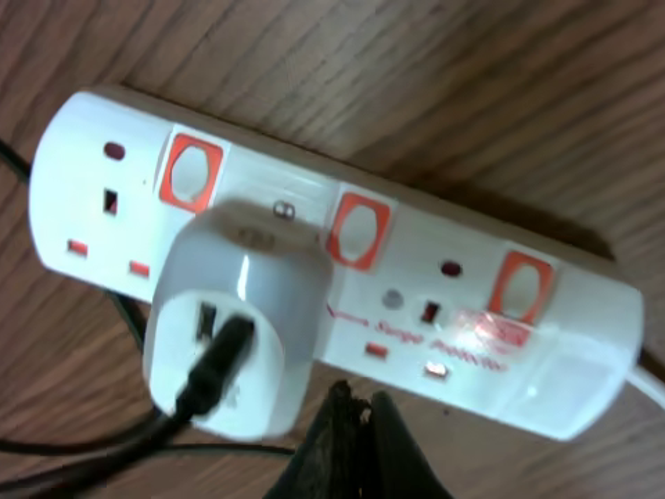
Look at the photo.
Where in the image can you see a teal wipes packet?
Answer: No teal wipes packet in this image
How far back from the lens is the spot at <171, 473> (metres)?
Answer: 0.248 meters
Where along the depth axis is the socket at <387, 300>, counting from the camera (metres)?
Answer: 0.143 meters
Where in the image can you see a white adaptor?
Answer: <281, 291>
